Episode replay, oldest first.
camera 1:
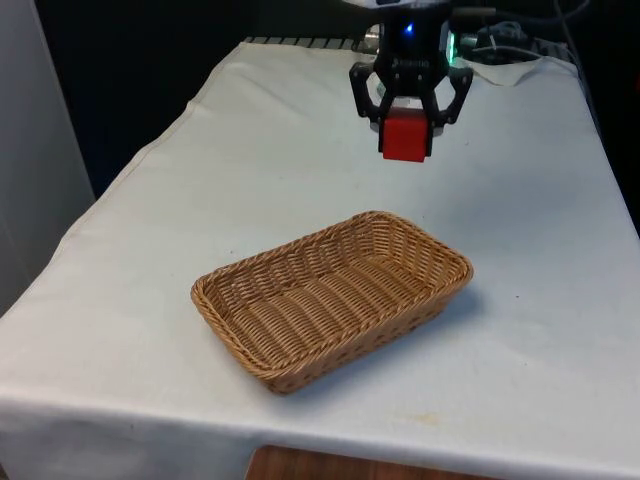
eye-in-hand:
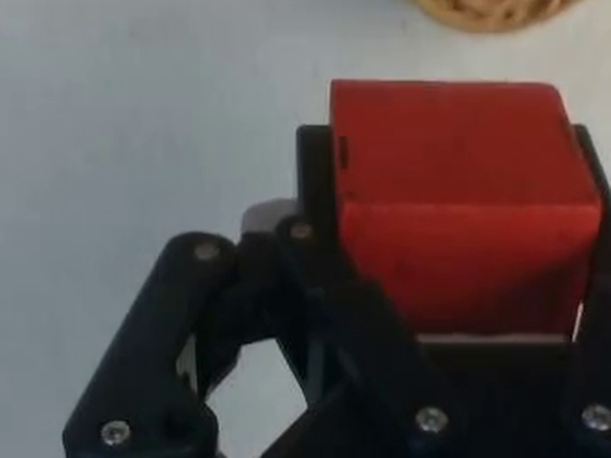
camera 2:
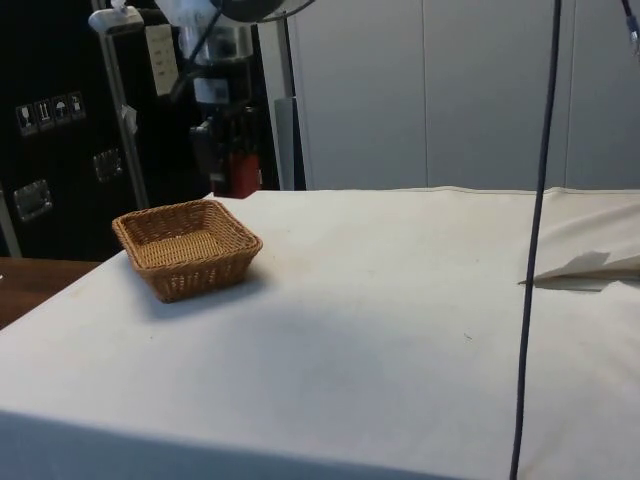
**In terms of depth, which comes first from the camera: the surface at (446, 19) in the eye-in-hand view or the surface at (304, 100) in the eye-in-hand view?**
The surface at (446, 19) in the eye-in-hand view.

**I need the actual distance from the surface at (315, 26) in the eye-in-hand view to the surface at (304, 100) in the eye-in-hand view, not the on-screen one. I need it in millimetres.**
29 mm.

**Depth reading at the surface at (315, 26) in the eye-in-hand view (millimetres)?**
408 mm.

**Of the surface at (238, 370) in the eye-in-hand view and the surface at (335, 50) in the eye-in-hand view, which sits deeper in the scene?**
The surface at (238, 370) in the eye-in-hand view.

